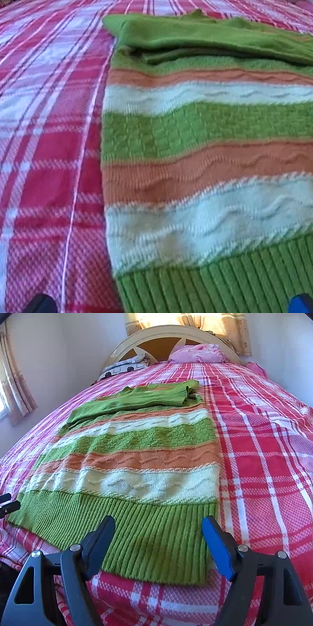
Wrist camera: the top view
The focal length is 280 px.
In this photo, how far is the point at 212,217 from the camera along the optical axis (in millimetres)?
139

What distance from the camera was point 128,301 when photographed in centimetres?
11.0

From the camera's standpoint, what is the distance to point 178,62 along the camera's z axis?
0.289 metres

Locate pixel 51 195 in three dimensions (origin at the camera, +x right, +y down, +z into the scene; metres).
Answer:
(-0.062, 0.021, 0.156)

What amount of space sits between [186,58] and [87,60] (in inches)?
4.64

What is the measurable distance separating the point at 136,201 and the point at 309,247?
9.6 cm

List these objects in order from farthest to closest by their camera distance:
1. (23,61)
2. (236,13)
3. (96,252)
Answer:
(236,13), (23,61), (96,252)

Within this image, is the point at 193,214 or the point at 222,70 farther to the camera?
the point at 222,70

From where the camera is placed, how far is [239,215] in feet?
0.450

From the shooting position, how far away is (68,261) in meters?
0.126

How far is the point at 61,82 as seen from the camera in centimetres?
26.8

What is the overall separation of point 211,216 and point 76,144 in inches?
4.16

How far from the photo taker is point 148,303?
4.23 inches

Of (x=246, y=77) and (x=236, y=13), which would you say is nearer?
(x=246, y=77)

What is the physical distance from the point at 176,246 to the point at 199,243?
0.038 feet

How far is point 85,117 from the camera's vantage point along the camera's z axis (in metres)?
0.214

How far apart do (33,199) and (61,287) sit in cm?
5.9

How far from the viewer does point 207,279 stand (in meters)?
0.118

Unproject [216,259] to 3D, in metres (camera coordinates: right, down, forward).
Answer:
(0.028, 0.048, 0.123)

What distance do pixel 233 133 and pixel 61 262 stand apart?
13.3 centimetres

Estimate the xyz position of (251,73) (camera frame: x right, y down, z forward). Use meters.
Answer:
(0.092, -0.086, 0.260)

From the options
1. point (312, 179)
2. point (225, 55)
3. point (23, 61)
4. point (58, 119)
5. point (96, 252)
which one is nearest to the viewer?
point (96, 252)

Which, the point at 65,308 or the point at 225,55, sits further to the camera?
the point at 225,55
